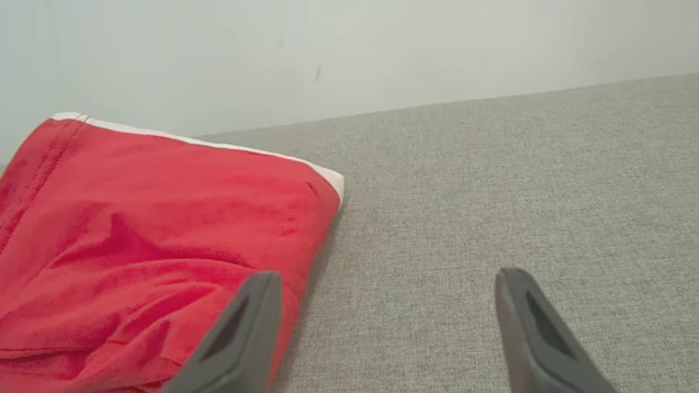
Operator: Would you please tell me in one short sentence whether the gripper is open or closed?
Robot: The gripper is open, with a wide gap between its two fingers.
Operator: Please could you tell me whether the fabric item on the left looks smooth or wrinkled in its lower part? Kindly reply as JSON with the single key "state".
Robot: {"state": "wrinkled"}
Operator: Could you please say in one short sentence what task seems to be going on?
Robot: The gripper may be about to handle the soft item on the left, though the exact task isn't clear.
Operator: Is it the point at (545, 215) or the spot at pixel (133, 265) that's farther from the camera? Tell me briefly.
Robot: The point at (545, 215) is further.
